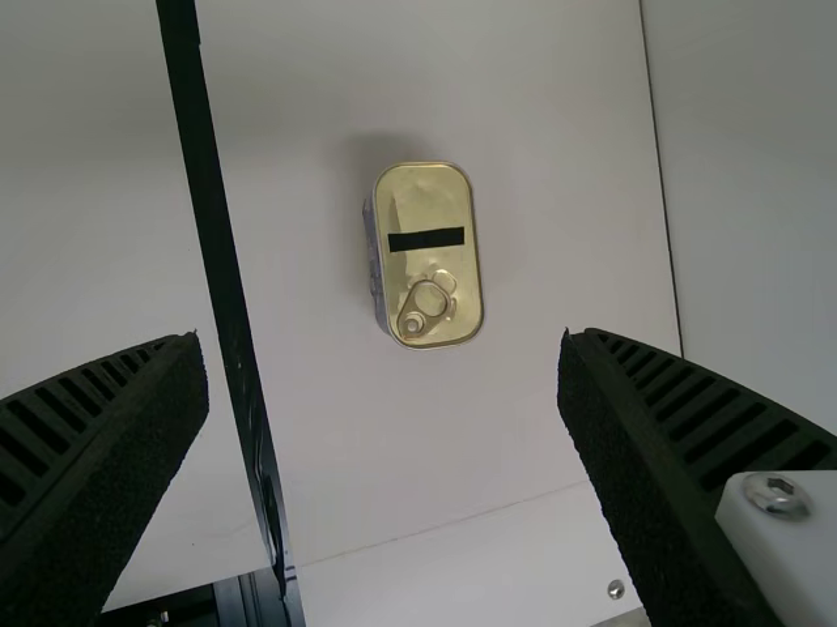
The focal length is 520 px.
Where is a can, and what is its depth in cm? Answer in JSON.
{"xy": [425, 288], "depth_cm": 28.1}
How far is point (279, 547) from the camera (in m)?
0.31
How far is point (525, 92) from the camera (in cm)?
34.4
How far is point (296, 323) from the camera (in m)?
0.31
